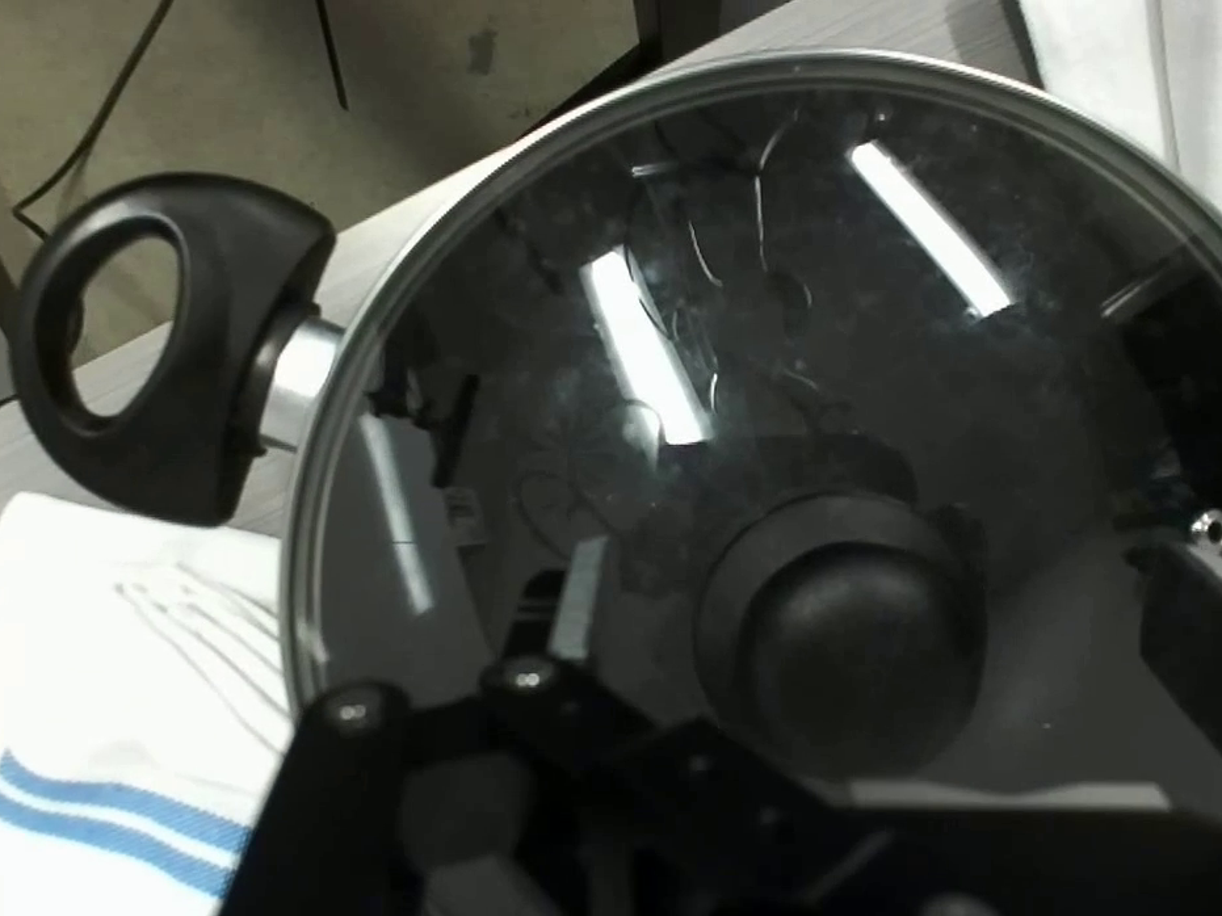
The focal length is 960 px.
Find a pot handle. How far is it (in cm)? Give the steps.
Position in the image: (218, 373)
Endpoints: (96, 494), (208, 173)
Size in the image = √((208 - 96)² + (494 - 173)²) = 340 px
Physical size ≈ 7.8 cm
Distance = focal length · physical size / size in the image = 960 · 7.8 / 340 = 22.0 cm
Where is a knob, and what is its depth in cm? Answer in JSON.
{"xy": [860, 635], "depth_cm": 17.0}
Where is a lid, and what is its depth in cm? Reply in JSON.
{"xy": [933, 387], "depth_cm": 21.1}
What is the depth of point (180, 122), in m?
1.175
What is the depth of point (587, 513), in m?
0.215
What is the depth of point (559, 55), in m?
1.167
